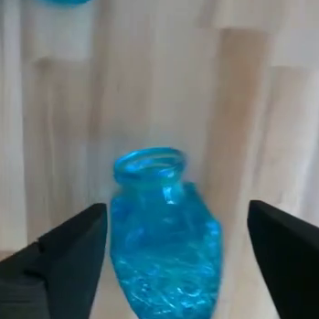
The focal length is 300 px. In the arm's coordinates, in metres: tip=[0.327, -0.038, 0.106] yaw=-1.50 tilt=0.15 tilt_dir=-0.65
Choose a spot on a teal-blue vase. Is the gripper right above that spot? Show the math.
Teal-blue vase: at (165, 245)
Going straight down, the gripper lands at: (156, 166)
Error right in the picture ~ 0.004 m
Error up in the picture ~ -0.043 m
Picture right, in the arm's axes = (cos(yaw), sin(yaw)) = (cos(-1.50), sin(-1.50)) = (0.071, -0.997)
Picture up, in the arm's axes = (-sin(yaw), cos(yaw)) = (0.997, 0.071)
Move = error right * picture right + error up * picture up = 0.004 * (0.071, -0.997) + (-0.043) * (0.997, 0.071) = (-0.043, -0.007) m
Target = tip + move = (0.327, -0.038) + (-0.043, -0.007) = (0.284, -0.045) m
Distance to move = sqrt((-0.043)**2 + (-0.007)**2) = 0.044 m
Lined up (within 0.02 m)? 0.044 >= 0.02, so no
